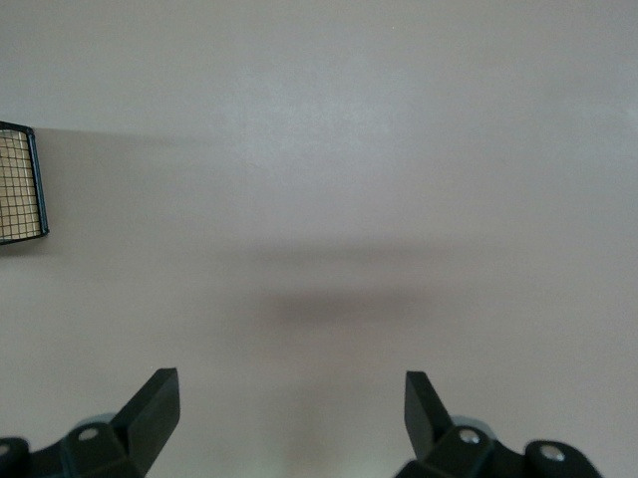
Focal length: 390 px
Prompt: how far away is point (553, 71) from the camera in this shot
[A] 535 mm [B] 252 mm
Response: [A] 535 mm

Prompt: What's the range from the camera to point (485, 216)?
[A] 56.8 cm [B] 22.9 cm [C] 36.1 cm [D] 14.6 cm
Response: [A] 56.8 cm

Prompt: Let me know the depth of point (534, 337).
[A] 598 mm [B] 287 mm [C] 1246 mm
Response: [A] 598 mm

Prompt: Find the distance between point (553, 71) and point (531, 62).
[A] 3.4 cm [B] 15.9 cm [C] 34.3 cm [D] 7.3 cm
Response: [A] 3.4 cm

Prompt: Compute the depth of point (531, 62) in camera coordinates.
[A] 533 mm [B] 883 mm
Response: [A] 533 mm

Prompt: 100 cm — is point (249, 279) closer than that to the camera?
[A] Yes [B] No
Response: [A] Yes

